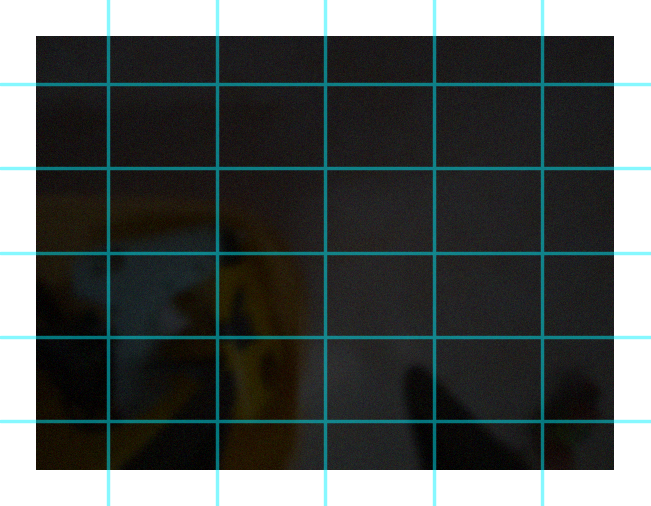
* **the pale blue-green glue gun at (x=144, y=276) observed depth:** 6.0 in
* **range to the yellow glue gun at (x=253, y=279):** 6.2 in
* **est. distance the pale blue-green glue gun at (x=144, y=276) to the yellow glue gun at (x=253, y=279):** 2.7 in
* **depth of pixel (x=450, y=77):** 7.1 in
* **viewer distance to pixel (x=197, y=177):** 6.9 in
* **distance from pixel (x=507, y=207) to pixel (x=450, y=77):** 4.1 in
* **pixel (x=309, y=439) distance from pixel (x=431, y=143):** 9.8 in
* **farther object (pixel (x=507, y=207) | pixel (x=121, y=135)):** pixel (x=507, y=207)
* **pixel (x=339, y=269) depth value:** 7.6 in
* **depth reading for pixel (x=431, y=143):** 7.3 in
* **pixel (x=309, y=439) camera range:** 8.4 in
